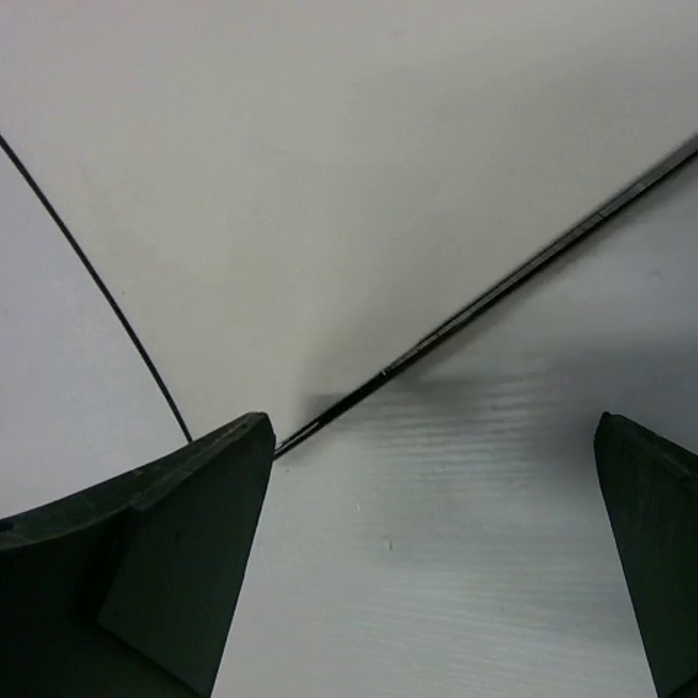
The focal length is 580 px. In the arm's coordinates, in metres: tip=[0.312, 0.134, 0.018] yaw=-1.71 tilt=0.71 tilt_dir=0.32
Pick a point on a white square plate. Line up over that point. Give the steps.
White square plate: pixel (407, 175)
Going straight down, the gripper lands at: (453, 406)
Error right in the picture ≈ -0.013 m
Error up in the picture ≈ 0.064 m
Picture right, in the arm's axes = (cos(yaw), sin(yaw)) = (cos(-1.71), sin(-1.71)) = (-0.139, -0.990)
Picture up, in the arm's axes = (-sin(yaw), cos(yaw)) = (0.990, -0.139)
Move = error right × picture right + error up × picture up = -0.013 × (-0.139, -0.990) + 0.064 × (0.990, -0.139) = (0.065, 0.004) m
Target = tip + move = (0.312, 0.134) + (0.065, 0.004) = (0.377, 0.138) m
Distance to move = √(0.065² + 0.004²) = 0.065 m
Lined up before moving (within 0.02 m)? 0.065 ≥ 0.02, so no
